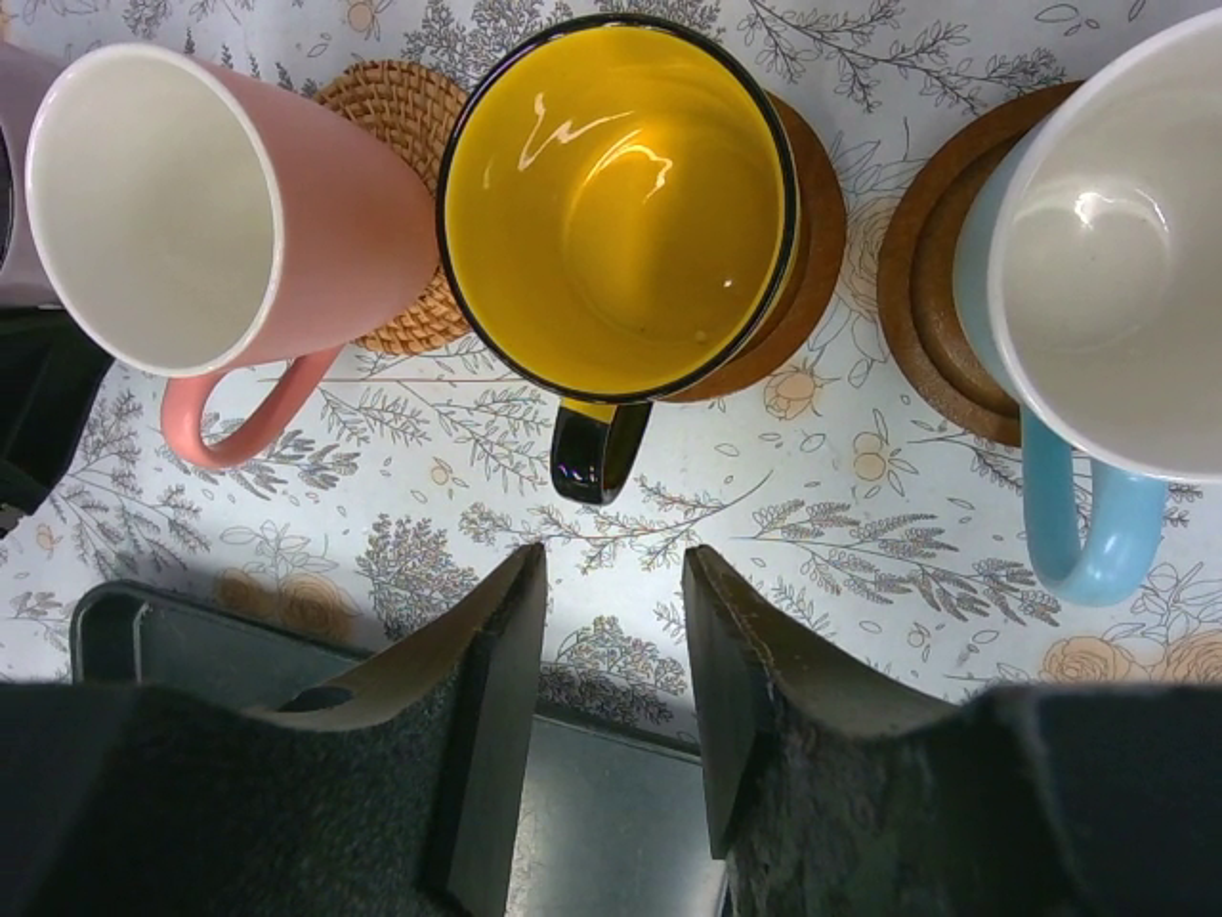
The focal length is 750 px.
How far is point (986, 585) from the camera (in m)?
0.262
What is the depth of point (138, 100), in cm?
19.5
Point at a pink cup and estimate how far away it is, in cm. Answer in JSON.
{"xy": [191, 201], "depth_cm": 22.9}
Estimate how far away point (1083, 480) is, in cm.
24.6
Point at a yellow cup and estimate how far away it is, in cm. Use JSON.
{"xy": [621, 201], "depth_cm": 25.4}
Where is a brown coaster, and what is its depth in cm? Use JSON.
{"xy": [936, 287], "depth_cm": 23.4}
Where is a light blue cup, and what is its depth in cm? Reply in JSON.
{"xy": [1117, 249], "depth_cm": 21.7}
